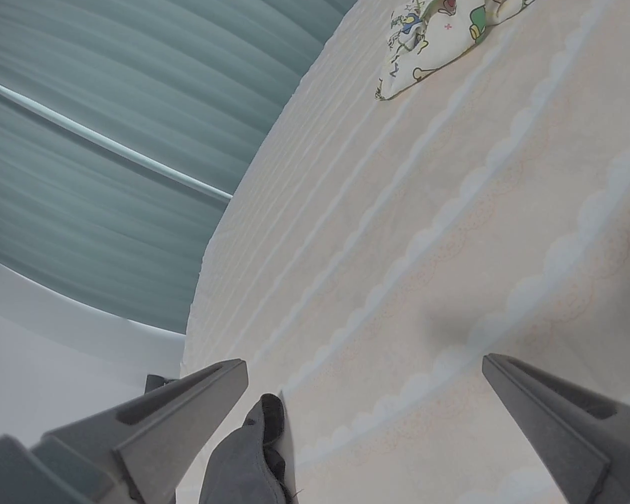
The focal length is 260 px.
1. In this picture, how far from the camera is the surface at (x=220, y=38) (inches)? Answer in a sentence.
The z-distance from the camera to the surface at (x=220, y=38) is 42.2 in.
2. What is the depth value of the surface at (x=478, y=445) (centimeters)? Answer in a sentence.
The surface at (x=478, y=445) appears at a camera distance of 10.0 cm.
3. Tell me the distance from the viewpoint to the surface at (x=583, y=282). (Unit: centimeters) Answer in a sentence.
Looking through the camera, the surface at (x=583, y=282) is about 8.2 cm away.
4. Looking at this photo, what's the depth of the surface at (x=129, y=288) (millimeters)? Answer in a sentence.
In this image, the depth of the surface at (x=129, y=288) is roughly 1942 mm.
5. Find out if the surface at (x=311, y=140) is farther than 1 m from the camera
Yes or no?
no
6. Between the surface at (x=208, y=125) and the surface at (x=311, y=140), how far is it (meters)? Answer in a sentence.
In the real scene, the surface at (x=311, y=140) and the surface at (x=208, y=125) are separated by 1.154 m, point to point.
